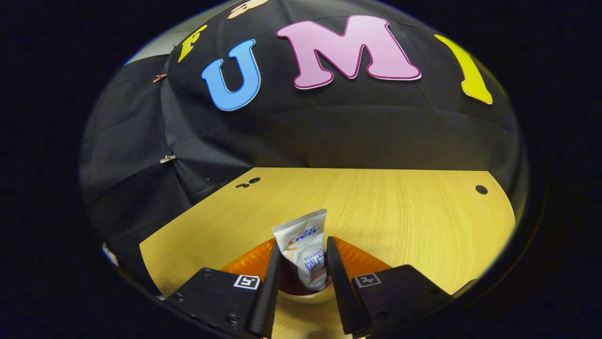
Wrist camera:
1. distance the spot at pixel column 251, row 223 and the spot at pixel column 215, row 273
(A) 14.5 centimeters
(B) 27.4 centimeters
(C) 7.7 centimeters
B
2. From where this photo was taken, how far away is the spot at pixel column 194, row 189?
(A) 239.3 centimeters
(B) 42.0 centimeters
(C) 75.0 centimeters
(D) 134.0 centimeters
C
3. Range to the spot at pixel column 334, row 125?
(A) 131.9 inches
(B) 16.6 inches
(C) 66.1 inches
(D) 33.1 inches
B
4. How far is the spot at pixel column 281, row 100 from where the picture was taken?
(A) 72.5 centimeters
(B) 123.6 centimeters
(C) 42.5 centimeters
C
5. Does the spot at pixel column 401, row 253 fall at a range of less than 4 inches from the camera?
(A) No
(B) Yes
A
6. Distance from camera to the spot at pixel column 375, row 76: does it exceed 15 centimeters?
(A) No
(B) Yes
B
